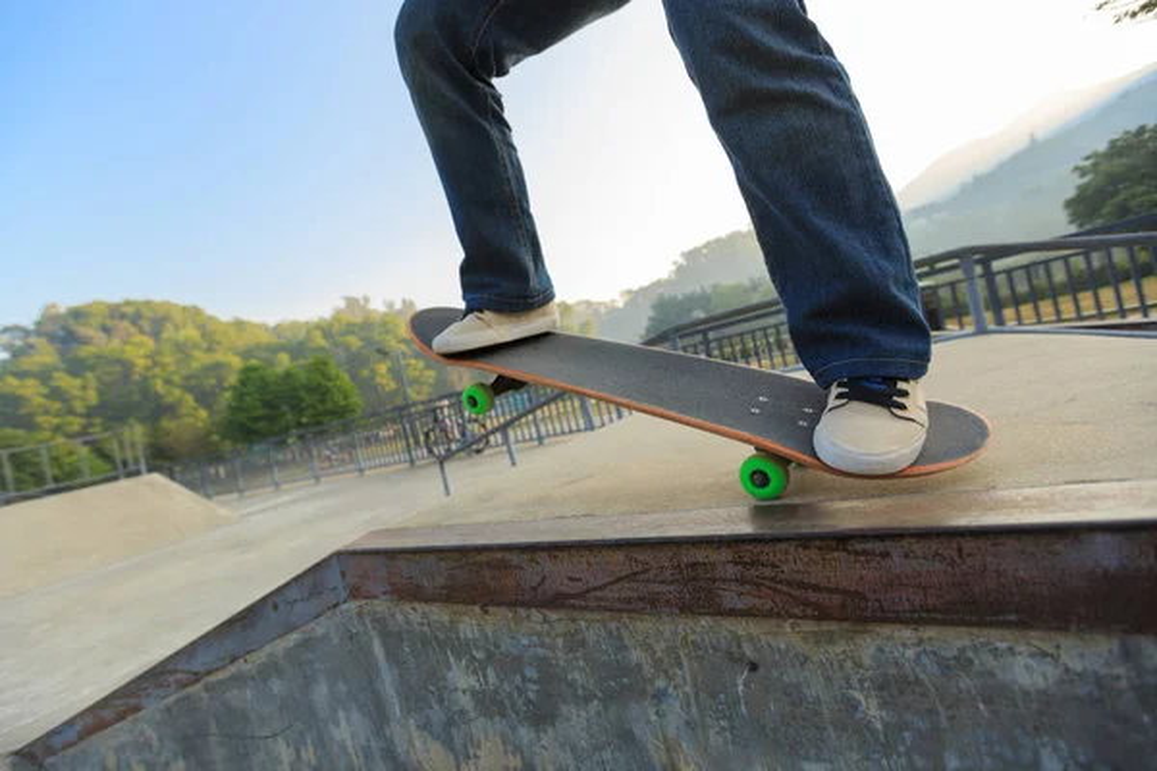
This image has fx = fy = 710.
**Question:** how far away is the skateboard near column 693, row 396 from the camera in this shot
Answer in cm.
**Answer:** 91.7

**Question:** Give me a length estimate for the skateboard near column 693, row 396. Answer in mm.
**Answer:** 751

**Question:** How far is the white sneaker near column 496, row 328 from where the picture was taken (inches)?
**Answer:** 42.1

